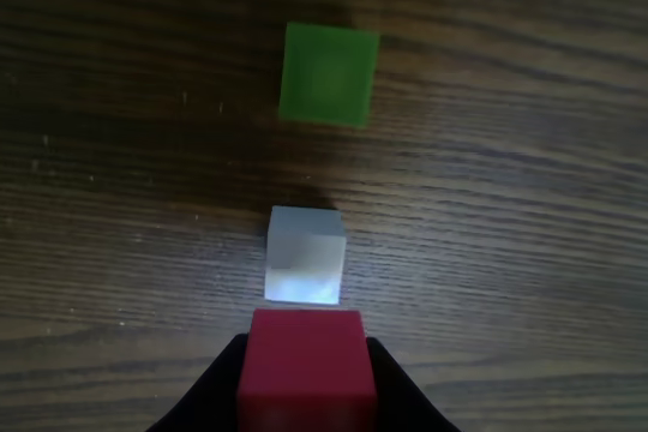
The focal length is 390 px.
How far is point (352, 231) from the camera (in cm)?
15.4
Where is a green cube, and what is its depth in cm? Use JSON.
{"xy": [330, 75], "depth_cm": 10.8}
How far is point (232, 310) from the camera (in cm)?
16.6
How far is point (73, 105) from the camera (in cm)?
13.6
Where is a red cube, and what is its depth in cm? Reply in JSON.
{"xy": [303, 351], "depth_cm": 8.2}
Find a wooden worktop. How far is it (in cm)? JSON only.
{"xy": [69, 240], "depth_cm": 15.4}
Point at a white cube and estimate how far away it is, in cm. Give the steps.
Pixel: (306, 255)
Opposite edges: (267, 253), (343, 258)
Apparent size = sqrt((343 - 267)^2 + (258 - 253)^2) = 76 px
True size: about 2.5 cm
Depth = focal length * true size / apparent size = 390 * 2.5 / 76 = 12.8 cm
